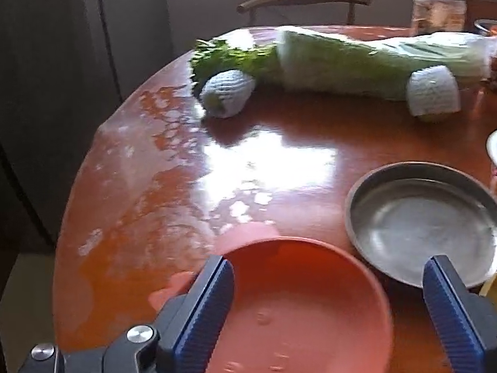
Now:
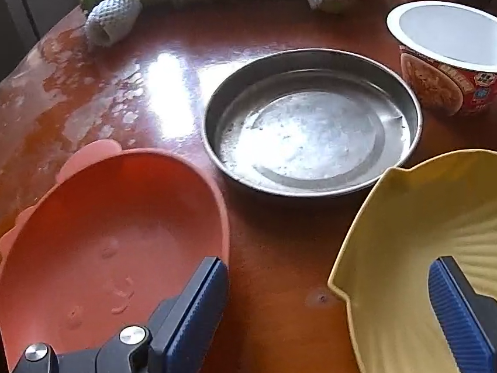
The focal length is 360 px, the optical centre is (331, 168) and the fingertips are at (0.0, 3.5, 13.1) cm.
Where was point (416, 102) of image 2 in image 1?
out of view
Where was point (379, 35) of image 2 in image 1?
[465, 146]
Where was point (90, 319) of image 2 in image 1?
out of view
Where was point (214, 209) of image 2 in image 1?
[372, 295]
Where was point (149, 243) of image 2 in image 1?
[303, 316]
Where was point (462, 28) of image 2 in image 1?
out of view
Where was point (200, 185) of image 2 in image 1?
[359, 276]
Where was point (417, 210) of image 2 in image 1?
out of view
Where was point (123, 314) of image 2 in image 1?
[282, 372]
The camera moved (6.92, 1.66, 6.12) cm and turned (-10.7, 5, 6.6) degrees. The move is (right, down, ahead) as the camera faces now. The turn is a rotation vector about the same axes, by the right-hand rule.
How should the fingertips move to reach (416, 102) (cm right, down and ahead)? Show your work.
Same point in image 1: out of view, so can't triangulate
Depth by eye ≈ 22.7 cm
Right of the camera ≈ 5.5 cm
Down from the camera ≈ -4.3 cm
From the fingertips = (right, down, depth) - fingertips = (5.5, -4.3, 22.7) - (0.0, 3.5, 13.1) = (5.5, -7.8, 9.6) cm
Between the fingers? no
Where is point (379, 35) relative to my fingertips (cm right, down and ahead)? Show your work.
Same point in image 1: (465, 146)
Lens distortion: too large to triangulate
Depth by eye ≈ 33.4 cm
Right of the camera ≈ 4.7 cm
Down from the camera ≈ -13.0 cm
From the fingertips = (right, down, depth) - fingertips = (4.7, -13.0, 33.4) - (0.0, 3.5, 13.1) = (4.7, -16.5, 20.3) cm
Between the fingers? no
